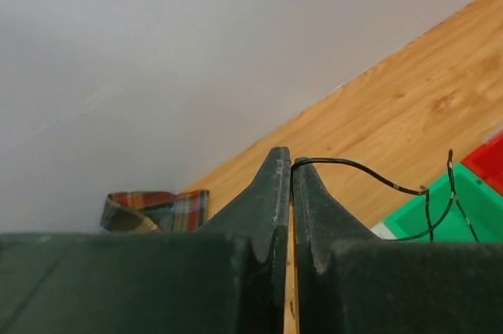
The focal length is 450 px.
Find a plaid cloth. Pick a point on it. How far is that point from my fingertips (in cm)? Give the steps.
Where the fingertips would meet: pixel (292, 164), depth ≈ 14.9 cm
Plaid cloth: pixel (138, 212), depth ≈ 68.0 cm
Ahead = object depth - fingertip depth = 68.0 - 14.9 = 53.1 cm
Right of the fingertips ≈ -23.6 cm
Down from the fingertips ≈ 13.9 cm
Distance = √(ahead² + right² + down²) = √(53.1² + (-23.6)² + 13.9²) = 59.7 cm
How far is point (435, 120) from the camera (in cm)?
69.0
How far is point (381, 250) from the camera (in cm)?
3.4
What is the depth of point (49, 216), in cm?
63.8
